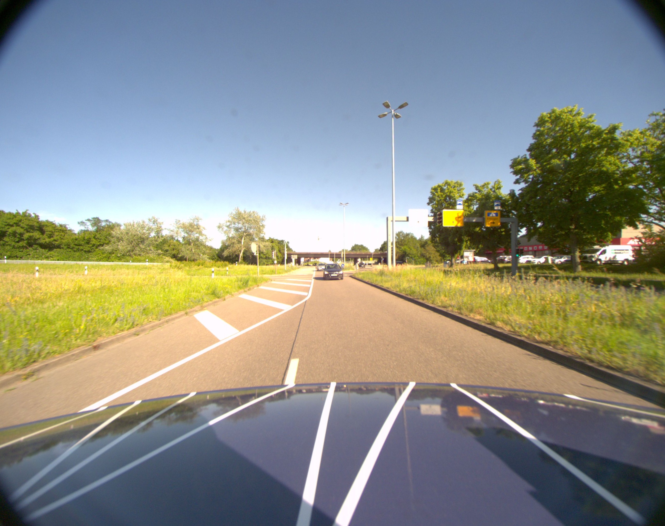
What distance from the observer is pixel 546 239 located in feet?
101

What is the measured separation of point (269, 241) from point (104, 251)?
138ft

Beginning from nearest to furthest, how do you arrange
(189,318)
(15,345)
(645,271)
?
(15,345), (189,318), (645,271)

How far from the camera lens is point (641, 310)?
14.8ft

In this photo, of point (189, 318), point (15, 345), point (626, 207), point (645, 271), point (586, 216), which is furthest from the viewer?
point (645, 271)

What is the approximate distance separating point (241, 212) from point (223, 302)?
5410 cm

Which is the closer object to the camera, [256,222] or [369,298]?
[369,298]

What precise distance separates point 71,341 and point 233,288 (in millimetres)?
7457

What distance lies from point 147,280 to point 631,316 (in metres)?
19.9

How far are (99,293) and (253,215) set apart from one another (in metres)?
55.5

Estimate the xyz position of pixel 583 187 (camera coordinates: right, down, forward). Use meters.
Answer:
(20.49, -6.39, 19.21)

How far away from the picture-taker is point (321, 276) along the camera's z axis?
1022 inches

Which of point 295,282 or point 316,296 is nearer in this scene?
point 316,296

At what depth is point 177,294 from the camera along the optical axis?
32.8 feet

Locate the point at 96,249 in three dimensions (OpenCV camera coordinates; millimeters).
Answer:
(-43696, -2914, 42930)

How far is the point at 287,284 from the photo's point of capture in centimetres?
1808

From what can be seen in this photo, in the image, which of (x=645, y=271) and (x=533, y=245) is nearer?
(x=645, y=271)

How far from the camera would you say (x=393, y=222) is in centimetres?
1946

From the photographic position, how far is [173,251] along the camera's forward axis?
211 feet

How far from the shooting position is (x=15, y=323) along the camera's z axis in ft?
17.1

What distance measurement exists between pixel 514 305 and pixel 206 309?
31.7 ft

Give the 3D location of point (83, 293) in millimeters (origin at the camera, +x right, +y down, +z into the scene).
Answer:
(-9921, 1115, 9256)

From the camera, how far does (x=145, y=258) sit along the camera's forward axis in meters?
46.1
